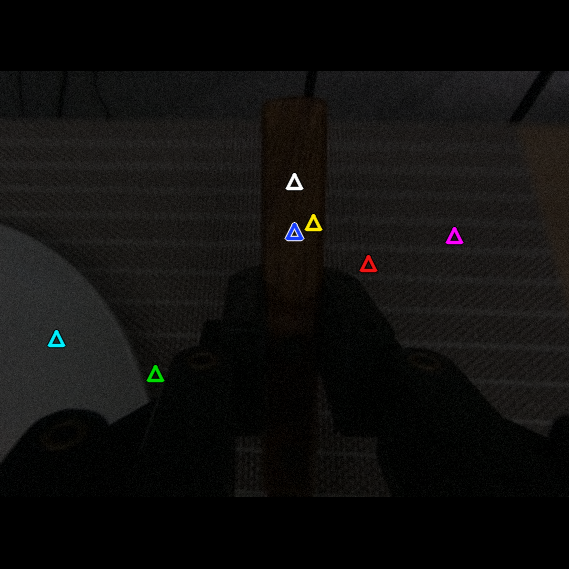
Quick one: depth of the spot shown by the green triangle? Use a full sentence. Looking through the camera, the spot shown by the green triangle is about 5.4 inches away.
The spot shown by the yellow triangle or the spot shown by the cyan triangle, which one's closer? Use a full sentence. Of the spot shown by the cyan triangle and the spot shown by the yellow triangle, nearest the camera position is the spot shown by the yellow triangle.
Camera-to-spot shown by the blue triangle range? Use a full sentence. The spot shown by the blue triangle appears at a camera distance of 3.5 inches.
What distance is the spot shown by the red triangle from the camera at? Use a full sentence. Relative to the camera, the spot shown by the red triangle sits at a depth of 6.2 inches.
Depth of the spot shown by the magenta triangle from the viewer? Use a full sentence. The picture puts the spot shown by the magenta triangle at a depth of 6.4 inches.
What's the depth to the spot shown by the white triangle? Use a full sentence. The spot shown by the white triangle is at a depth of 3.5 inches.
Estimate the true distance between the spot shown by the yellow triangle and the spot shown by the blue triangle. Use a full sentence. Measured in 3D, the distance from the spot shown by the yellow triangle to the spot shown by the blue triangle is 0.2 inches.
